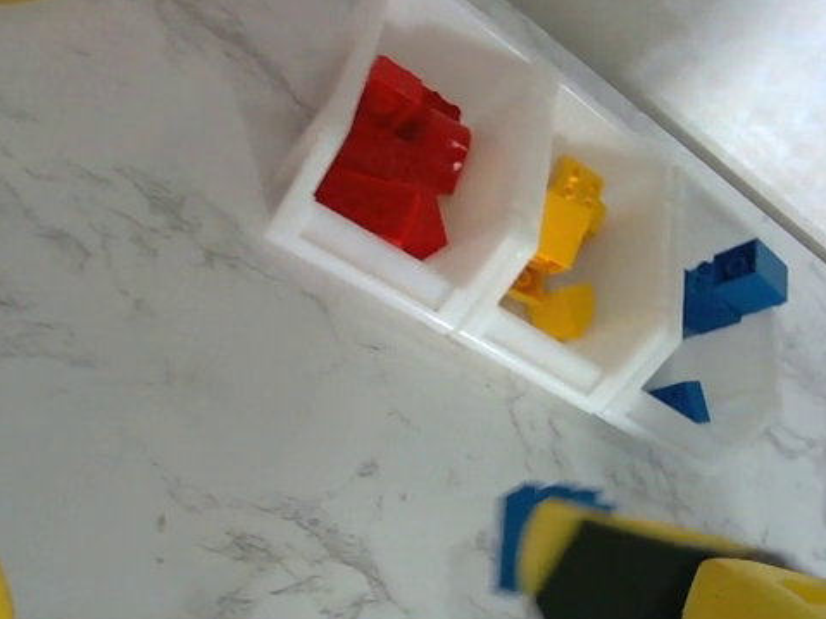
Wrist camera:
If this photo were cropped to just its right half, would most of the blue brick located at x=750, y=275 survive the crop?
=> Yes
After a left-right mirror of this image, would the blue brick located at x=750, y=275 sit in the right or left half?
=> Left
